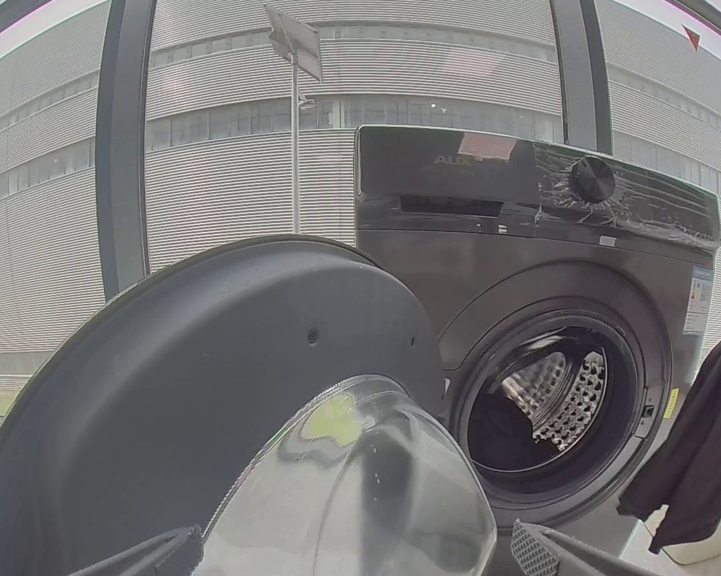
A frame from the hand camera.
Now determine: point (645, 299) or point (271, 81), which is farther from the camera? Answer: Point (271, 81).
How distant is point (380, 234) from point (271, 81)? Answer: About 94.4cm.
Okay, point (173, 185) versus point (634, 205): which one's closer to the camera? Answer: Point (634, 205).
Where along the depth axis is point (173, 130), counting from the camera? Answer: About 101.3cm.
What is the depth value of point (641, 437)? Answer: About 43.7cm.
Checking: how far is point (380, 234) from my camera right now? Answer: About 38.9cm.
